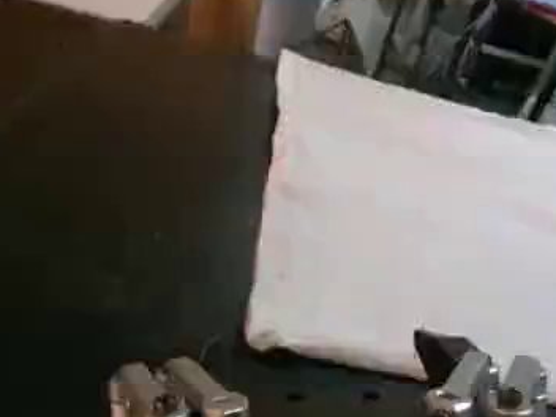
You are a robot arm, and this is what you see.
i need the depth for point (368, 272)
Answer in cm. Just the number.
33.6
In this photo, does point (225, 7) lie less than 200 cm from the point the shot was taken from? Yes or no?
Yes
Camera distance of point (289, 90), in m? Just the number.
0.576
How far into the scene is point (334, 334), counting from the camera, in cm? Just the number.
28.2
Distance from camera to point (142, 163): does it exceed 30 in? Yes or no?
No
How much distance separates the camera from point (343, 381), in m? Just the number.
0.262
